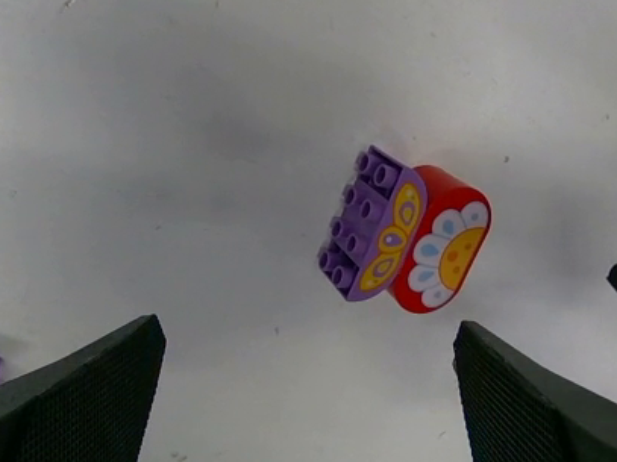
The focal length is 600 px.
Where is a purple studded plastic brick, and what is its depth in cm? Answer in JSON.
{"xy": [384, 203], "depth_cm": 24.7}
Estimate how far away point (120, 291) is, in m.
0.249
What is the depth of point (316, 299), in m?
0.290
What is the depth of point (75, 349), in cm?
25.2
